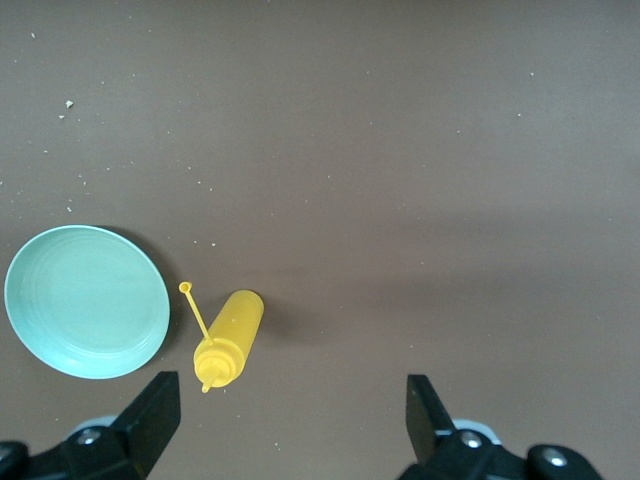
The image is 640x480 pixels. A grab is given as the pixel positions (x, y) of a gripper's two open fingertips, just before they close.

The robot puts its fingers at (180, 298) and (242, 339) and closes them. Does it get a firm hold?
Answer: No

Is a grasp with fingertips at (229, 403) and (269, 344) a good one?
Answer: No

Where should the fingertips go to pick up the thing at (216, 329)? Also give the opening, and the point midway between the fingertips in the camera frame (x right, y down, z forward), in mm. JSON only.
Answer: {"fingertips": [[181, 335], [254, 382]], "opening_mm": 81, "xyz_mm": [-97, 109, 359]}

